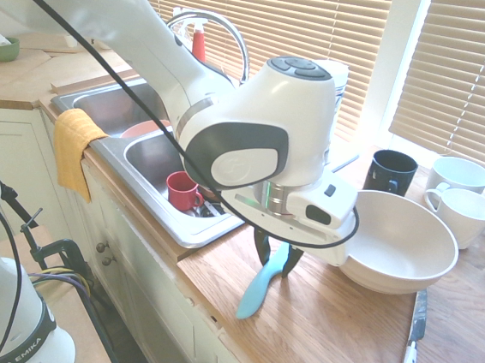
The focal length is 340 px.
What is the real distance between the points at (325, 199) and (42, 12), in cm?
33.3
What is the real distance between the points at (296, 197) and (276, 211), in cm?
5.2
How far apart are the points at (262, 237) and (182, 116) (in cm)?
24.7
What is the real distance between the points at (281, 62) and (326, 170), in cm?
16.1
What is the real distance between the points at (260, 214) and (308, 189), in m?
0.105
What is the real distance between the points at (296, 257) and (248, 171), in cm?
21.3
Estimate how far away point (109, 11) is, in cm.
27.5
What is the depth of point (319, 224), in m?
0.414
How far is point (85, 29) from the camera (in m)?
0.275
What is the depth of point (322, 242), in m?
0.439
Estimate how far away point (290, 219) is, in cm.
45.8
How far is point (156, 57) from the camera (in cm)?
38.0
